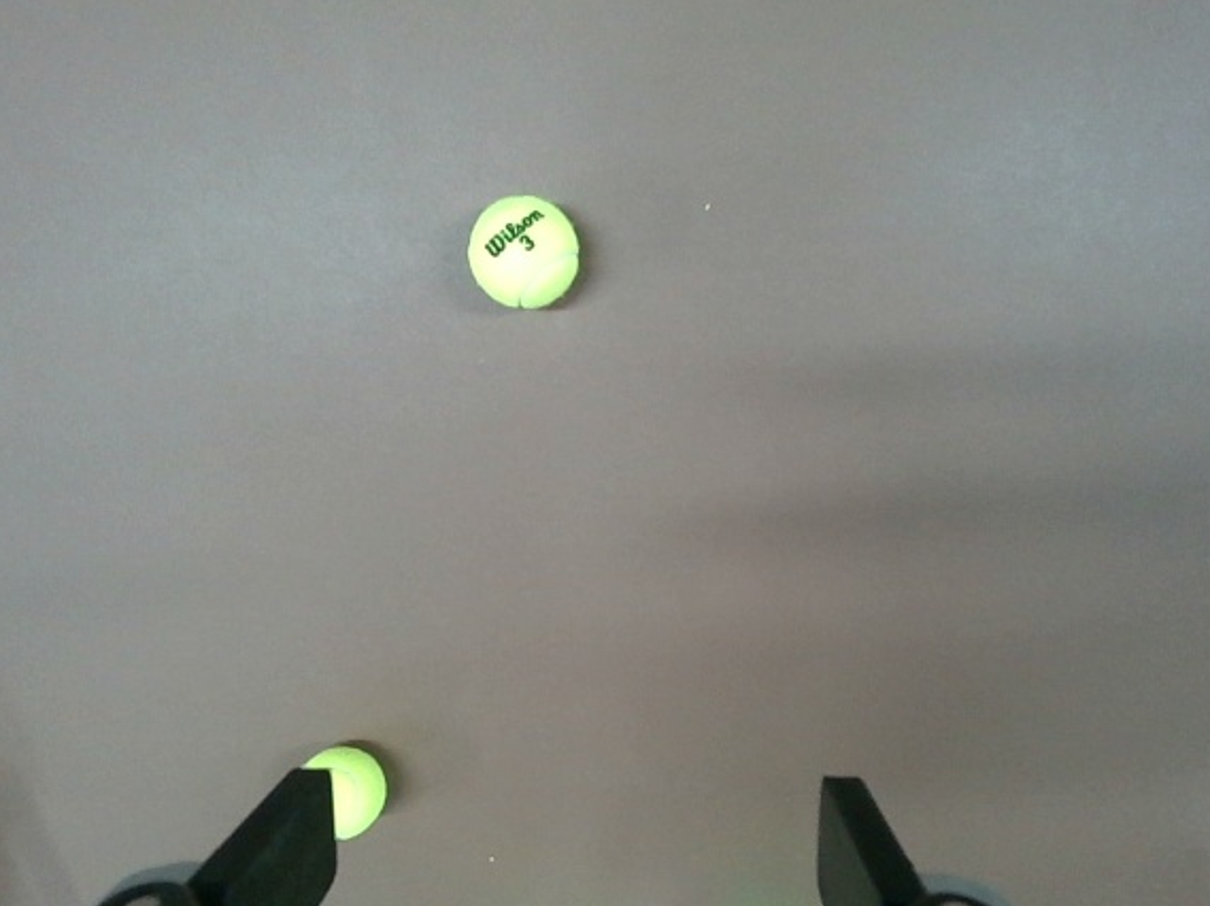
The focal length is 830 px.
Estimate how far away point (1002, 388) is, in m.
0.575
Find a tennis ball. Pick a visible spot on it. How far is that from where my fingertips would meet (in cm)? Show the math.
Where the fingertips would meet: pixel (577, 822), depth ≈ 16.4 cm
Tennis ball: pixel (522, 247), depth ≈ 49.3 cm
Ahead = object depth - fingertip depth = 49.3 - 16.4 = 32.9 cm
Right of the fingertips ≈ -5.4 cm
Down from the fingertips ≈ -22.0 cm
Distance = √(ahead² + right² + down²) = √(32.9² + (-5.4)² + (-22.0)²) = 39.9 cm
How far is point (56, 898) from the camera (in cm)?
68.5
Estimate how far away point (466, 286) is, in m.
0.557
